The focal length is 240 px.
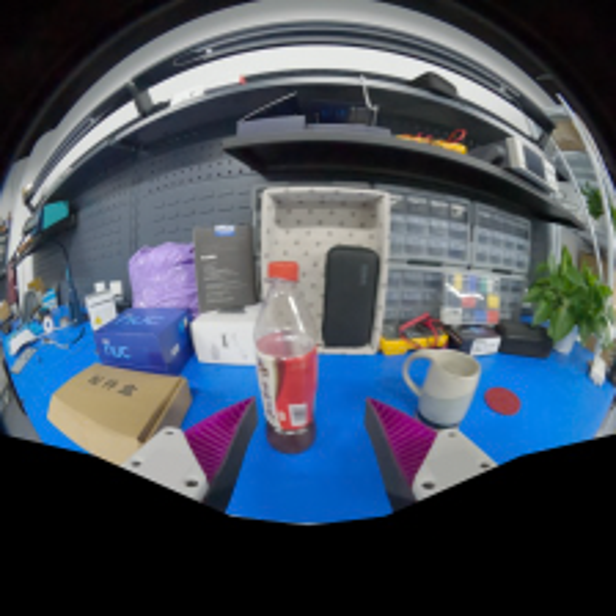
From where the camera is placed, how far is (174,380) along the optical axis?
0.317 m

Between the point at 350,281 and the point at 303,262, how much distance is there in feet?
0.369

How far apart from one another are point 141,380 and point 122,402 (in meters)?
0.066

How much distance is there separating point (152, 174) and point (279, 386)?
908 mm

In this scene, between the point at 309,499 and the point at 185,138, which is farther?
the point at 185,138

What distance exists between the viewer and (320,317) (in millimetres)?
544

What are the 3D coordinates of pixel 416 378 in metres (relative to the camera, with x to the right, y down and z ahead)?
(0.211, 0.141, 0.427)

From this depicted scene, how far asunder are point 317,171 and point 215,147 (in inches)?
14.12

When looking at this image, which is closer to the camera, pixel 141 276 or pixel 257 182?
pixel 141 276

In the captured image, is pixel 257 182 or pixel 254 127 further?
pixel 257 182

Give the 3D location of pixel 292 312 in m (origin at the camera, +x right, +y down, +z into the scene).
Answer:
(-0.016, 0.005, 0.226)

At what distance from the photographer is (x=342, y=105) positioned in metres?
0.450

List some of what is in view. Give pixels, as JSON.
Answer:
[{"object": "red cap", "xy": [504, 402]}]

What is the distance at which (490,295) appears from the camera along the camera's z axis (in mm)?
490

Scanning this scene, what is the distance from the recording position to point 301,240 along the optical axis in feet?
1.621

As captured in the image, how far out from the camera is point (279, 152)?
1.558 ft

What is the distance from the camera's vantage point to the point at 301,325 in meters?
0.226

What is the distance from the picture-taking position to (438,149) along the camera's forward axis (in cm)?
37.7
